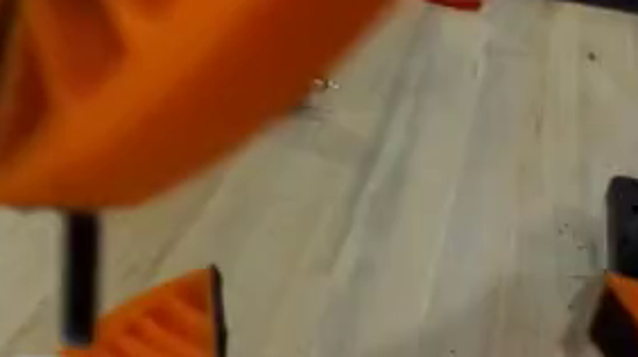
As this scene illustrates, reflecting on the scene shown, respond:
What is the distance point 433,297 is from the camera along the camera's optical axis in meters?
0.47

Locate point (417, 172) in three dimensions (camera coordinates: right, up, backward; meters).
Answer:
(0.067, 0.003, -0.591)

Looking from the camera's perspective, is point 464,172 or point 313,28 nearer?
point 313,28

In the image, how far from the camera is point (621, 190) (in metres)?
0.58

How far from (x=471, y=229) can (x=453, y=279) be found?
58mm

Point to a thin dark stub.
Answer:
(75, 288)

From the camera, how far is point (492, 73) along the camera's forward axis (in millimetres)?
761

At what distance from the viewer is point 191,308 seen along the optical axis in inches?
5.96

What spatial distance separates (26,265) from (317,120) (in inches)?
10.64

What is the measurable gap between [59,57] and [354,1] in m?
0.03

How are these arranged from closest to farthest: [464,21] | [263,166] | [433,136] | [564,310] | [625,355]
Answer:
1. [625,355]
2. [564,310]
3. [263,166]
4. [433,136]
5. [464,21]

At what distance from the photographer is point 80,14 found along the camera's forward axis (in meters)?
0.09

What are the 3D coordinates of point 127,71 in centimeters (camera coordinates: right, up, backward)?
(-2.0, 1.1, -8.4)

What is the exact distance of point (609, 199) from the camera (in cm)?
57.9

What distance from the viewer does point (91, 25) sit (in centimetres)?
9.0

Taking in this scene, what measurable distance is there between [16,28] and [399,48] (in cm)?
70.7

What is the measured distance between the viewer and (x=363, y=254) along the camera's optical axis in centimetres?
49.8

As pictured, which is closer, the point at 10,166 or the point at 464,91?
the point at 10,166
